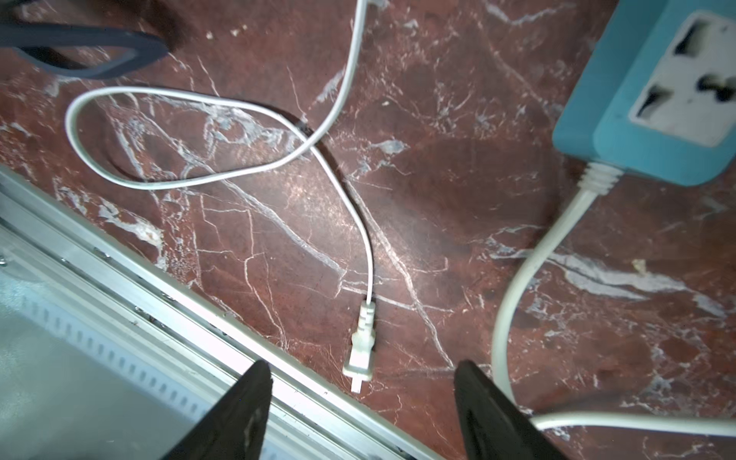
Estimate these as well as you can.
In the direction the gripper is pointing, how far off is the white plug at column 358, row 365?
2.0 inches.

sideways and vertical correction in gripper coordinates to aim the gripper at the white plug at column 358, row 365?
Left by 0.1 inches, down by 2.5 inches.

